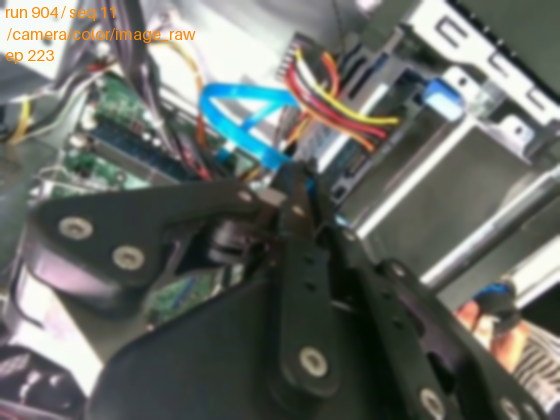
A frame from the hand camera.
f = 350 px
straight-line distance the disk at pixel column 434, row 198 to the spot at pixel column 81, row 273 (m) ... 0.220
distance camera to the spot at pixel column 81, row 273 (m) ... 0.063
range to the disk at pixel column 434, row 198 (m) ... 0.233
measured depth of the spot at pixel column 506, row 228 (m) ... 0.163
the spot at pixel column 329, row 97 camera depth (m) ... 0.151
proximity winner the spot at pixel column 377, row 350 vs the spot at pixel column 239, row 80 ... spot at pixel column 377, row 350
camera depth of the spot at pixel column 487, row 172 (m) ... 0.196
